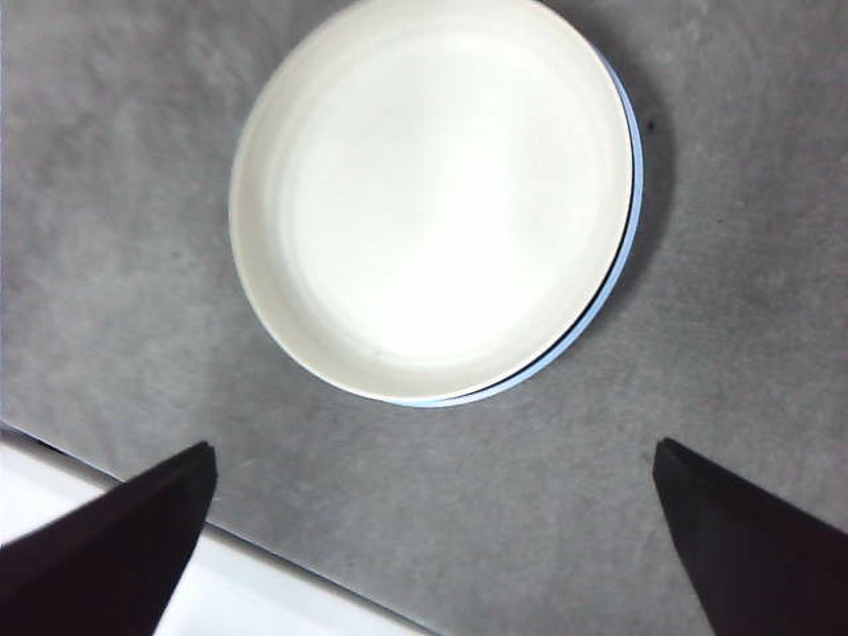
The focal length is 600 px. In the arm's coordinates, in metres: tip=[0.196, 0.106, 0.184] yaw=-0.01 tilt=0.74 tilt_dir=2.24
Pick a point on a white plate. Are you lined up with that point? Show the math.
White plate: pixel (432, 192)
Spot straight below the gripper: (616, 444)
Offset right in the picture ≈ -0.086 m
Offset up in the picture ≈ 0.127 m
Picture right, in the arm's axes = (cos(yaw), sin(yaw)) = (cos(-0.01), sin(-0.01)) = (1.000, -0.010)
Picture up, in the arm's axes = (-sin(yaw), cos(yaw)) = (0.010, 1.000)
Move = offset right × picture right + offset up × picture up = -0.086 × (1.000, -0.010) + 0.127 × (0.010, 1.000) = (-0.085, 0.128) m
New position = tip + move = (0.196, 0.106) + (-0.085, 0.128) = (0.111, 0.234) m
Distance to move = √((-0.085)² + 0.128²) = 0.154 m
Lined up (within 0.02 m)? 0.154 ≥ 0.02, so no
